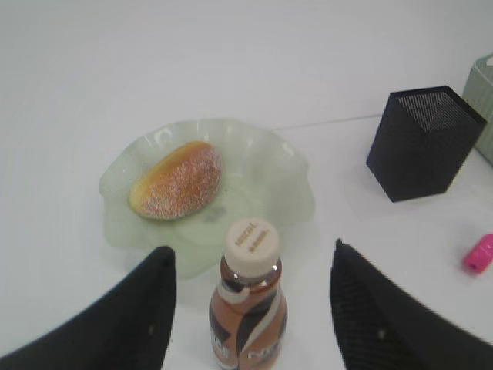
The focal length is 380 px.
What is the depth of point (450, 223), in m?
0.425
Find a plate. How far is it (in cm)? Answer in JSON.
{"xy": [264, 183], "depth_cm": 44.1}
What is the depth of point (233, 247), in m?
0.205
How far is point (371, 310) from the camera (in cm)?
8.7
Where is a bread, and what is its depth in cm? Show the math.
Position in the image: (180, 185)
Endpoints: (140, 213), (220, 156)
Apparent size = √((220 − 140)² + (213 − 156)²) = 98 px
Real size ≈ 10.7 cm
Depth = focal length × real size / apparent size = 380 × 10.7 / 98 = 41.5 cm
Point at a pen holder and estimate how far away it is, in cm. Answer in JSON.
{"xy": [428, 131], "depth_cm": 37.8}
